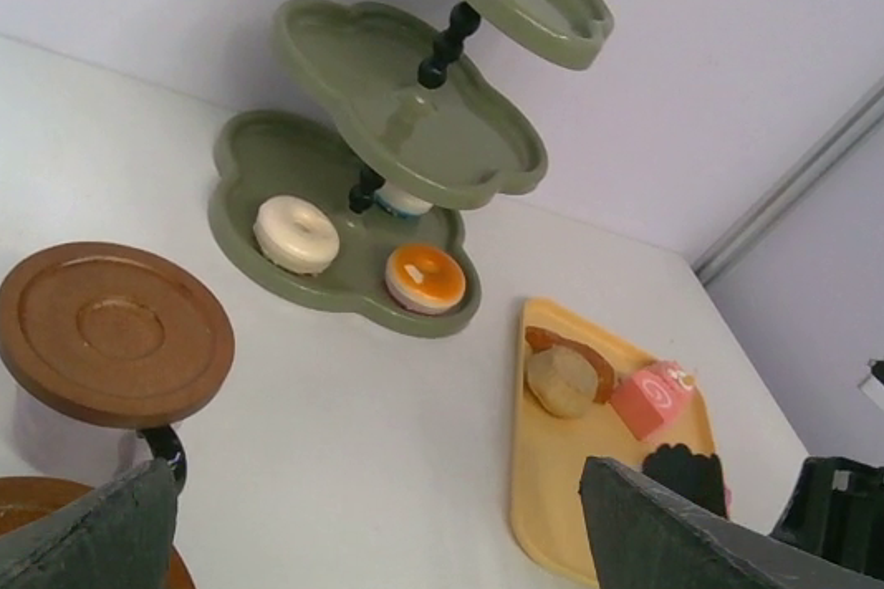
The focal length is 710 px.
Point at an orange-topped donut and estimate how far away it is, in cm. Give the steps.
Pixel: (424, 272)
Opposite edges: (386, 266), (464, 292)
Span in pixels = √((464 − 386)² + (292 − 266)²) = 82 px
Actual span ≈ 7.1 cm
Depth = focal length × actual span ÷ span in pixels = 710 × 7.1 ÷ 82 = 61.5 cm
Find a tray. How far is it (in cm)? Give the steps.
Pixel: (282, 156)
Opposite edges: (216, 155), (469, 322)
Span in pixels = √((469 − 216)² + (322 − 155)²) = 303 px
Actual span ≈ 26.4 cm
Depth = focal length × actual span ÷ span in pixels = 710 × 26.4 ÷ 303 = 61.9 cm
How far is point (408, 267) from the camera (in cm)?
59.7
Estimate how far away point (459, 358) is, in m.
0.611
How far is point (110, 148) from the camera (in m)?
0.572
